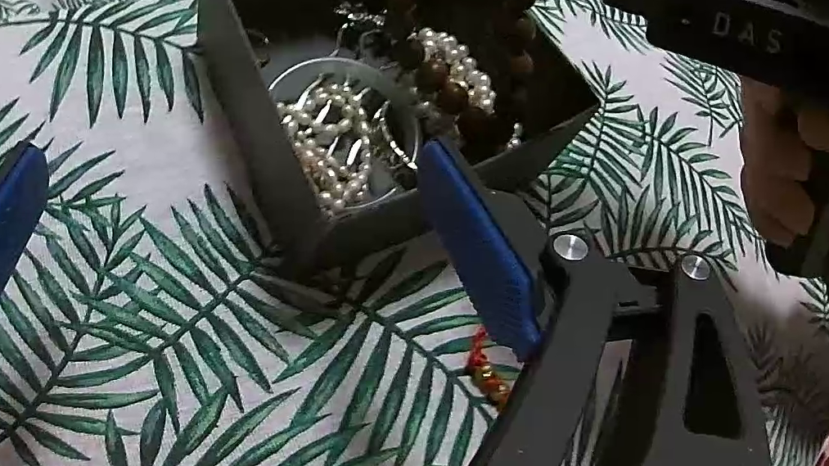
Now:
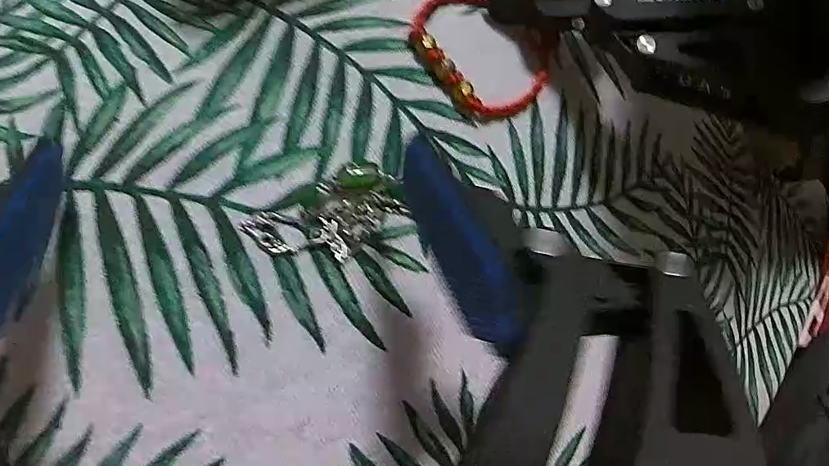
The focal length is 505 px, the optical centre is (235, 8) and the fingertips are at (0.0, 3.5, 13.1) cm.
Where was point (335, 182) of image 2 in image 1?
out of view
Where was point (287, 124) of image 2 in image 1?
[374, 429]
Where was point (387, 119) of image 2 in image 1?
[462, 416]
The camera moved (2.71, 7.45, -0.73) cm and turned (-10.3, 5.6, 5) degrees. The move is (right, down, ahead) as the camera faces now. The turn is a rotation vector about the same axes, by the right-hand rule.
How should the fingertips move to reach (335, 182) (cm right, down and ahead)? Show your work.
Match in image 1: out of view, so can't triangulate
Depth by eye ≈ 14.0 cm
Right of the camera ≈ 2.9 cm
Down from the camera ≈ 5.1 cm
Offset = (right, down, depth) - fingertips = (2.9, 5.1, 14.0) - (0.0, 3.5, 13.1) = (2.9, 1.6, 0.9) cm
Between the fingers? maybe
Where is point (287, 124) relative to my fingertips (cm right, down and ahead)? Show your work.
Match in image 1: (374, 429)
Lens distortion: too large to triangulate
Depth by eye ≈ 15.0 cm
Right of the camera = (x - centre x) × depth / focal length = (287 - 235) × 15.0 / 505 = 1.5 cm
Down from the camera = (y - centre y) × depth / focal length = (124 - 8) × 15.0 / 505 = 3.4 cm
Offset = (right, down, depth) - fingertips = (1.5, 3.4, 15.0) - (0.0, 3.5, 13.1) = (1.5, -0.1, 1.9) cm
Between the fingers? no
